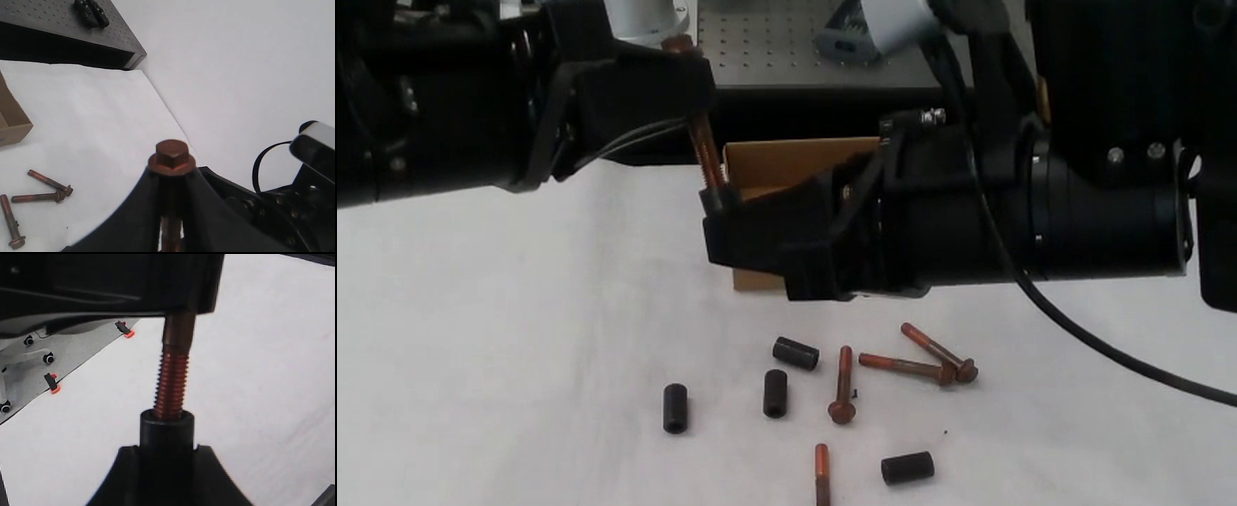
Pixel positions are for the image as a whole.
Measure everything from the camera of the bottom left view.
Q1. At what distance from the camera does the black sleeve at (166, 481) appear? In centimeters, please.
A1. 10.6 centimeters

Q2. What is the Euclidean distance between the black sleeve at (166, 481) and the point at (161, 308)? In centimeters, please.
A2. 5.0 centimeters

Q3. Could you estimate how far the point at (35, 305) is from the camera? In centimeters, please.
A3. 9.3 centimeters

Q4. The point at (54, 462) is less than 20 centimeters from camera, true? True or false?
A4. false

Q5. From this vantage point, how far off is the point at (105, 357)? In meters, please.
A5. 0.655 meters

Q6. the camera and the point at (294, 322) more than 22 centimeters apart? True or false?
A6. true

